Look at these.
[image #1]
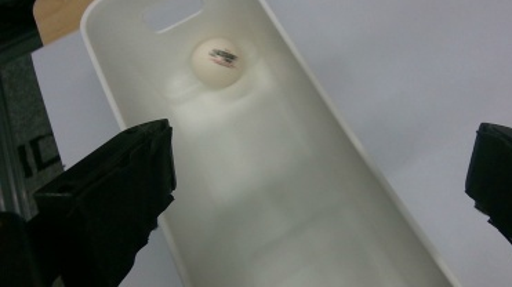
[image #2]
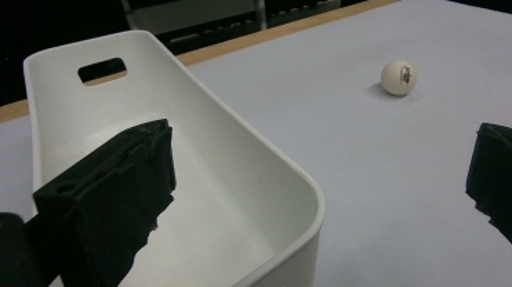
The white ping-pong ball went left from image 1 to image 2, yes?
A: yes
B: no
B
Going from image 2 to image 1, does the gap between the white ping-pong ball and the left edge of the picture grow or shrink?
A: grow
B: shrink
B
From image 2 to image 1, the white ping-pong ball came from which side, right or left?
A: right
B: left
A
